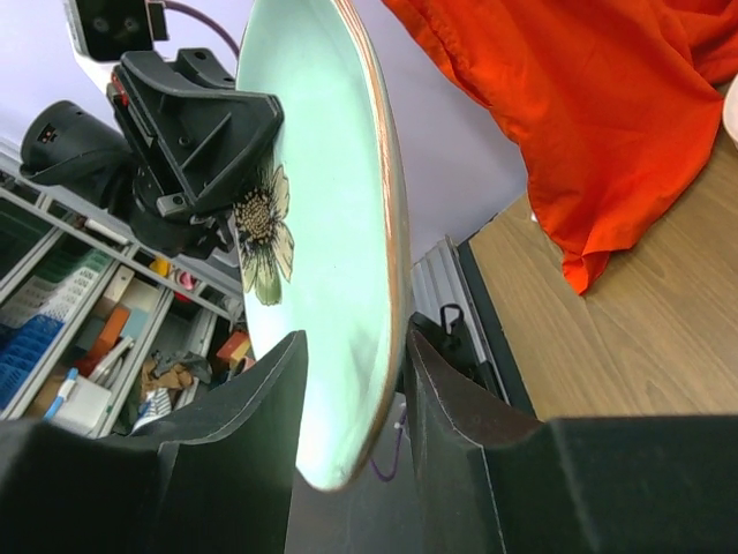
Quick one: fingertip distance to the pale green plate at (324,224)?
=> Approximately 5.5 centimetres
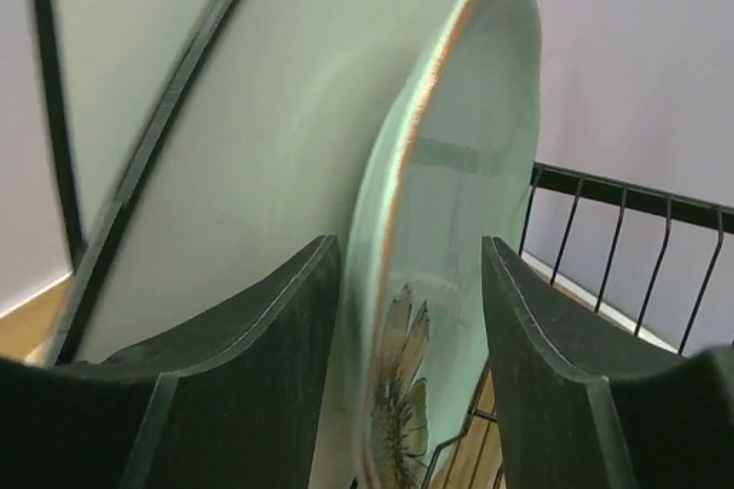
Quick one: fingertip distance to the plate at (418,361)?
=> Approximately 7.3 centimetres
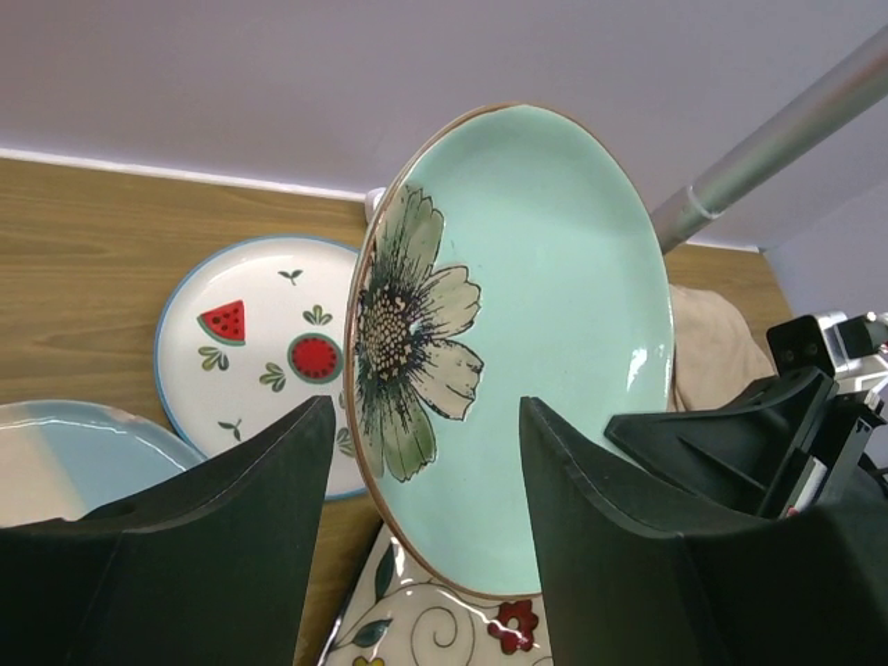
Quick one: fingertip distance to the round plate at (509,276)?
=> Approximately 9.5 centimetres
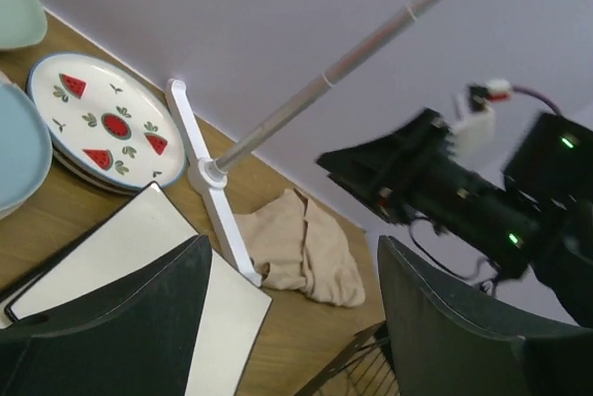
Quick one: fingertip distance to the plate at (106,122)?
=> Approximately 44.9 centimetres
